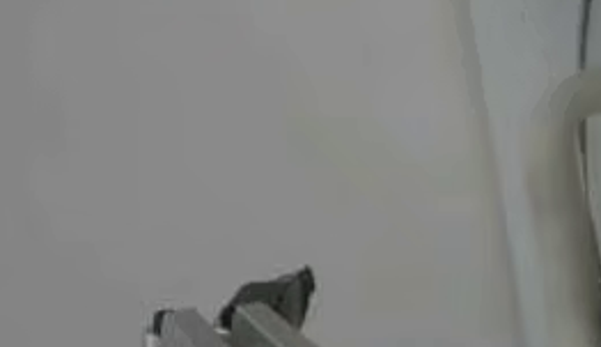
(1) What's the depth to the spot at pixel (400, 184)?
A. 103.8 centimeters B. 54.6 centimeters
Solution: B
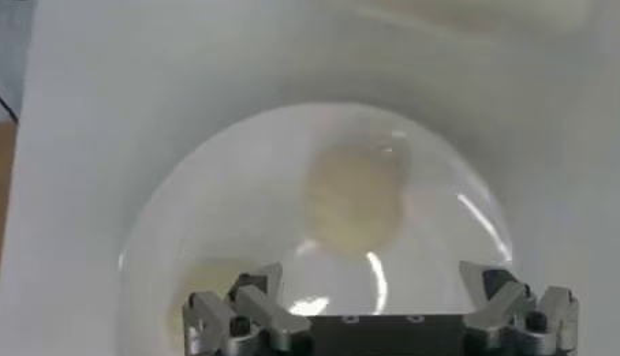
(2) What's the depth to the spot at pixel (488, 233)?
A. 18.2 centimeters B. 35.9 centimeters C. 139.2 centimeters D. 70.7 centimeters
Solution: B
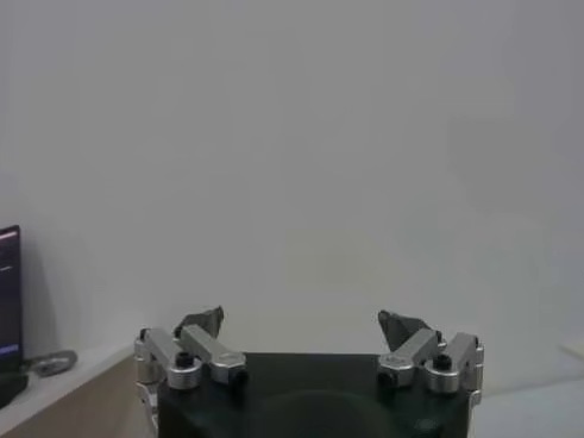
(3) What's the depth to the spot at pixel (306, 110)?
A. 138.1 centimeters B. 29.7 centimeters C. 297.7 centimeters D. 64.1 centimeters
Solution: D
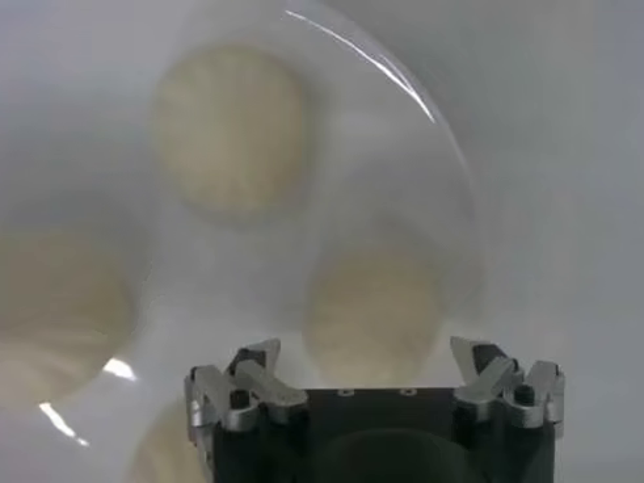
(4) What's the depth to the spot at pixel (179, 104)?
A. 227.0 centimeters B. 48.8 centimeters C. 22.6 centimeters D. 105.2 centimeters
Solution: C
